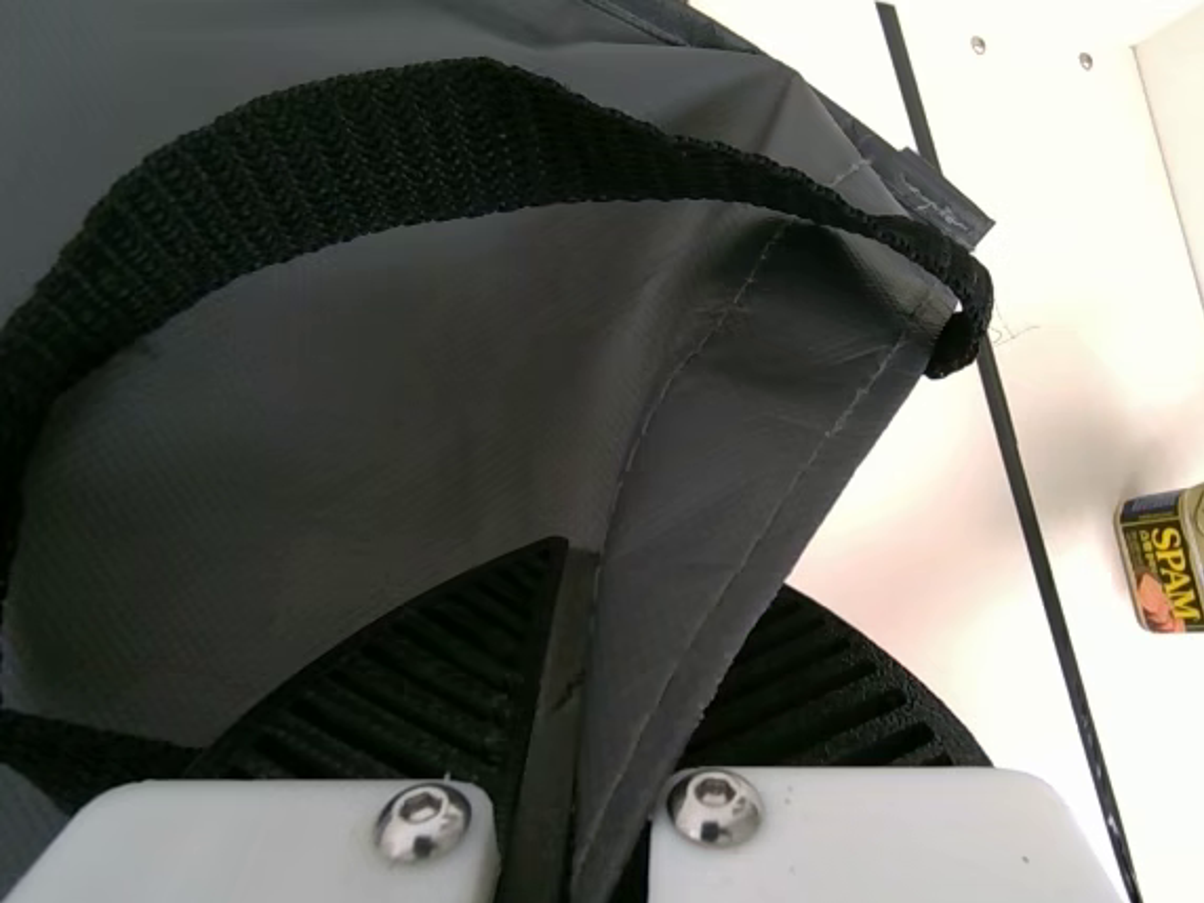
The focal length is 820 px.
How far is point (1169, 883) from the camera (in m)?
0.529
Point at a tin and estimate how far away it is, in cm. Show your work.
Location: (1186, 577)
Endpoints: (1165, 492), (1197, 630)
Span in pixels = sqrt((1197 - 1165)**2 + (630 - 492)**2) = 142 px
Real span ~ 9.1 cm
Distance = focal length * real span / span in pixels = 820 * 9.1 / 142 = 52.5 cm
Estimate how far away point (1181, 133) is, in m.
0.655
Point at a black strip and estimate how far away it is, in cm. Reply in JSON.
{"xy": [899, 57], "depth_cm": 51.0}
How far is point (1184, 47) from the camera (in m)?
0.643
